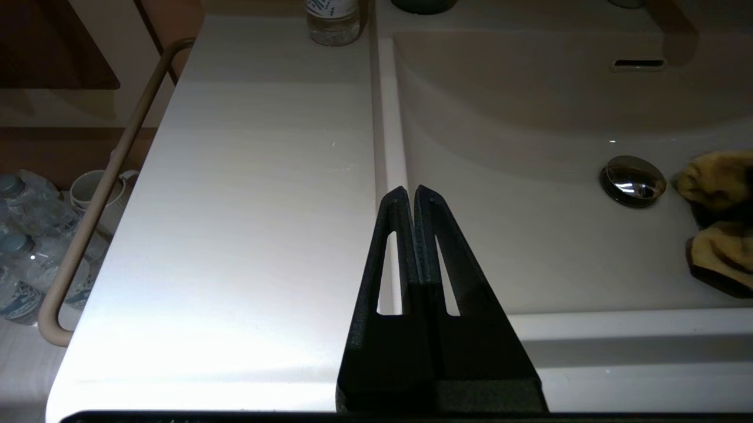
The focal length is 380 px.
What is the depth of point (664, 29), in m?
0.428
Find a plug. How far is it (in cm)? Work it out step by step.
Position in the image: (632, 180)
Endpoints: (606, 164), (657, 198)
Apparent size = √((657 - 606)² + (198 - 164)²) = 61 px
Physical size ≈ 6.8 cm
Depth = focal length × physical size / apparent size = 380 × 6.8 / 61 = 42.4 cm
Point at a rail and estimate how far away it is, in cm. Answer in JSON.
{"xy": [106, 188], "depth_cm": 35.1}
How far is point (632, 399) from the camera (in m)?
0.244
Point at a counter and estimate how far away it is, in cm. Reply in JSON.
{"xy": [247, 205], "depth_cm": 32.6}
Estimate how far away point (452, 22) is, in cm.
41.8
